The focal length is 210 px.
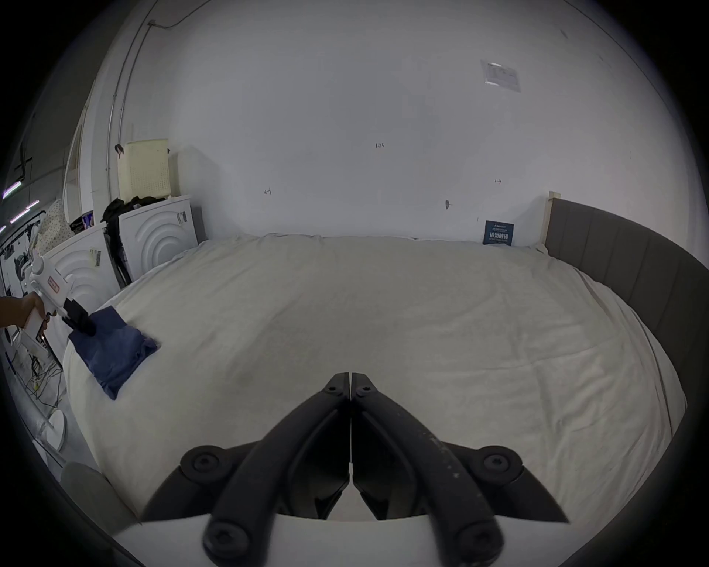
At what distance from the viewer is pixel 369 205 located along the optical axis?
1004mm

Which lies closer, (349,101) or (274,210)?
(349,101)

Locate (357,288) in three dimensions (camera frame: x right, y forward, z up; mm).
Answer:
(7, 512, -11)

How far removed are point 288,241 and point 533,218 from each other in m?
1.290

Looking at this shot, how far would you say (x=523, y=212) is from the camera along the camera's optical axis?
834mm

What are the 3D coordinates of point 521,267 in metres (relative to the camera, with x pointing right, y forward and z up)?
(0.612, 0.607, 0.062)

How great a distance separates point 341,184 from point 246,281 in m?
0.696

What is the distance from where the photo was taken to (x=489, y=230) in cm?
92.6

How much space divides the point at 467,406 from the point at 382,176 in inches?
38.64

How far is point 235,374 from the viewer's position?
276 millimetres

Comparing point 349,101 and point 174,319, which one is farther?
point 349,101

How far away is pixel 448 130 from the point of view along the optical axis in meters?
0.755

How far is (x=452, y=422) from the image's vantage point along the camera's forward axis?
20.7cm

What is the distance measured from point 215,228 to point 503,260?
167.9 cm

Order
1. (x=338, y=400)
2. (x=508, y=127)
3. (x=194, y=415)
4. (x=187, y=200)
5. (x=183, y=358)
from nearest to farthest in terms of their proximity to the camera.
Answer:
(x=338, y=400)
(x=194, y=415)
(x=183, y=358)
(x=508, y=127)
(x=187, y=200)

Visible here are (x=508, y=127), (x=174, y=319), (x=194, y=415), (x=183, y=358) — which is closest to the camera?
(x=194, y=415)

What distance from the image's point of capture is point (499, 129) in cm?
68.0

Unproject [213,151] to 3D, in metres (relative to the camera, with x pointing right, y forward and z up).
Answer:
(-0.926, 0.986, 0.869)

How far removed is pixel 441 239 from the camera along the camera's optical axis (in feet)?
3.295

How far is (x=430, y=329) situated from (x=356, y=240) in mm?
632

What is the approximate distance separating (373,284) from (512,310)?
348mm

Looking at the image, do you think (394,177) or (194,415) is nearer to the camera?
(194,415)

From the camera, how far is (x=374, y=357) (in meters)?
0.314
